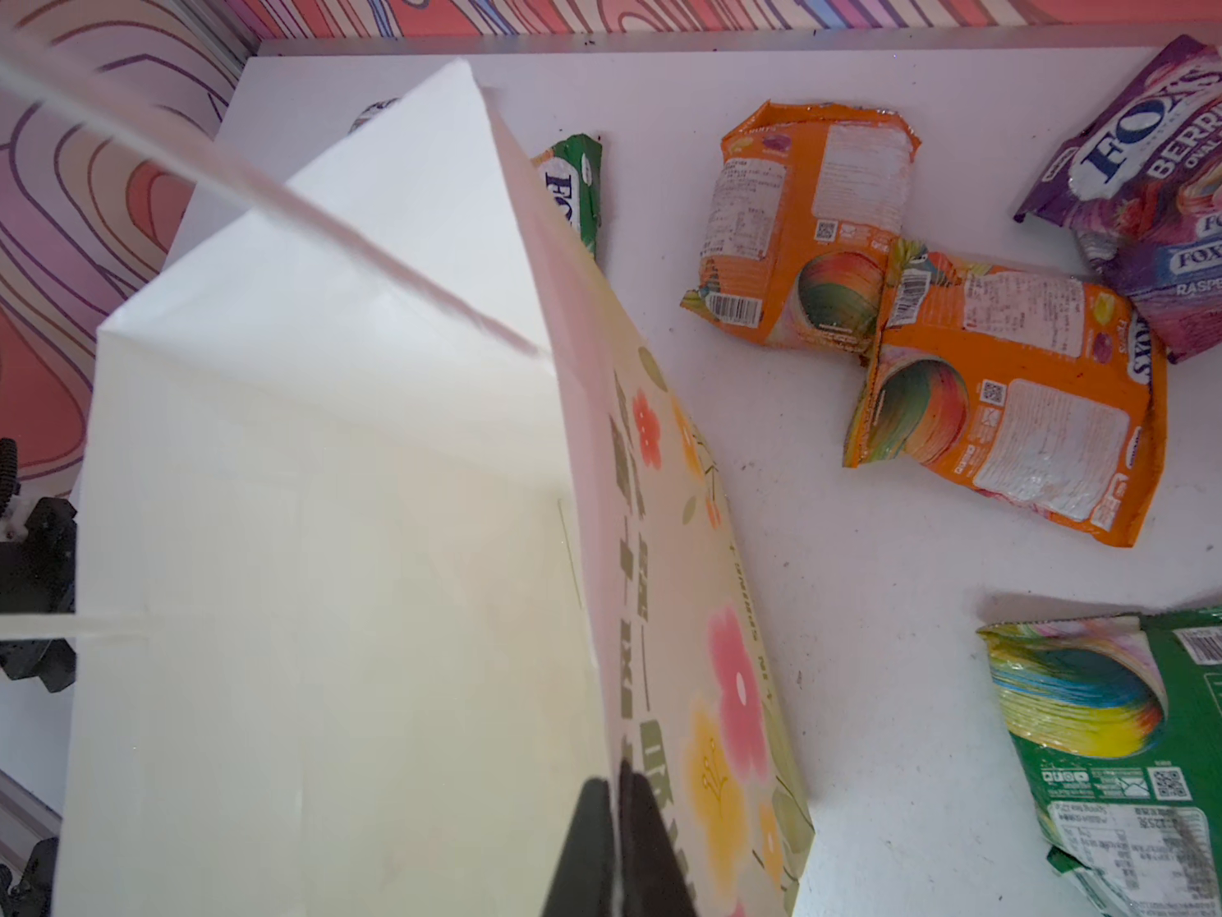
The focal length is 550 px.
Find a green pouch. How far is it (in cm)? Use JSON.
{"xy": [1200, 823], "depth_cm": 23.4}
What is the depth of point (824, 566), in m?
0.331
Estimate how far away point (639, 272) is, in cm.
40.9
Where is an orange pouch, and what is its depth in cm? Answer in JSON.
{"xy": [1013, 388], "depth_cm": 28.8}
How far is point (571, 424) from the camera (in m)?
0.088
